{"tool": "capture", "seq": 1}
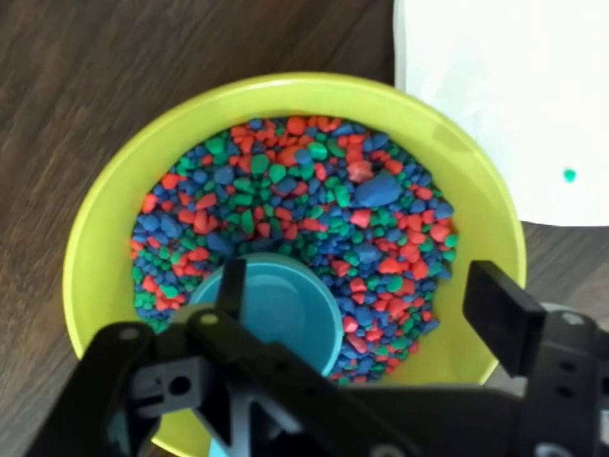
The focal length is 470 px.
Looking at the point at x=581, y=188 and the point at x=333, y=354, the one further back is the point at x=581, y=188.
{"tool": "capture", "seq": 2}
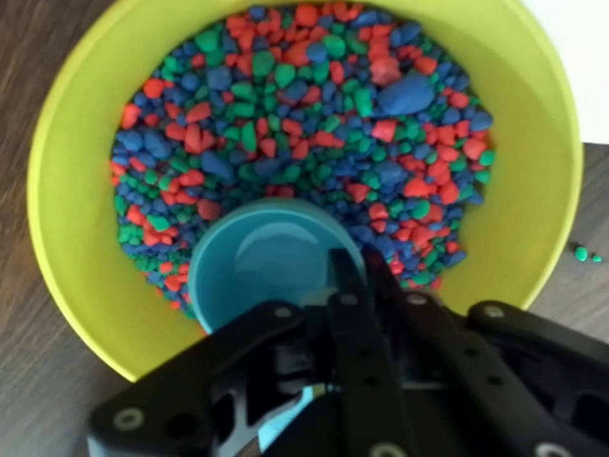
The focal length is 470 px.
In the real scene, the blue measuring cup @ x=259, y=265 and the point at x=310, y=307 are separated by five centimetres, point to point.
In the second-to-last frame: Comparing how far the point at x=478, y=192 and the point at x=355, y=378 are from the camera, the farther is the point at x=355, y=378.
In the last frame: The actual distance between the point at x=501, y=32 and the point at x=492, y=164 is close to five centimetres.
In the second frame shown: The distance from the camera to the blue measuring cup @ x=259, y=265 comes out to seventeen centimetres.
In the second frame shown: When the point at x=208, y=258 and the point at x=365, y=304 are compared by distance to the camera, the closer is the point at x=365, y=304.
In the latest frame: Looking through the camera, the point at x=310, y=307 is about thirteen centimetres away.
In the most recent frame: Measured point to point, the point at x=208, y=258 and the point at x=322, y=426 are nine centimetres apart.
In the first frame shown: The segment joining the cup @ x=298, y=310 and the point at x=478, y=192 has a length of eight centimetres.
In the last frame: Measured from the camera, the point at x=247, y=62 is fifteen centimetres away.
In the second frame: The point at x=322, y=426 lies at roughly nine centimetres from the camera.
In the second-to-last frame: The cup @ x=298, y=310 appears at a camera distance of nineteen centimetres.
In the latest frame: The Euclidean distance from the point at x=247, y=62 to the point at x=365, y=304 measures nine centimetres.
